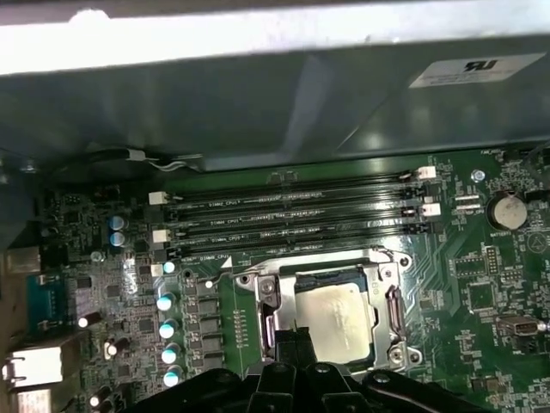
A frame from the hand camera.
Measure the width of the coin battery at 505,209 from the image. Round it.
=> 2 cm
